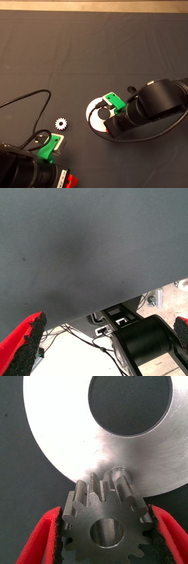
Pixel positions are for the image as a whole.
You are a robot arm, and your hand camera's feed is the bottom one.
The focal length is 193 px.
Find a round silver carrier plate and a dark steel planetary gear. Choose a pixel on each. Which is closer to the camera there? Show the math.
Round silver carrier plate: at (70, 434), depth ≈ 13.2 cm
Dark steel planetary gear: at (105, 531), depth ≈ 9.2 cm
Comparison: 9.2 < 13.2
Closer: dark steel planetary gear
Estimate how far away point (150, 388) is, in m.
0.121
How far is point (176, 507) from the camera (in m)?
0.140
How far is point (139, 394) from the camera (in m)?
0.123
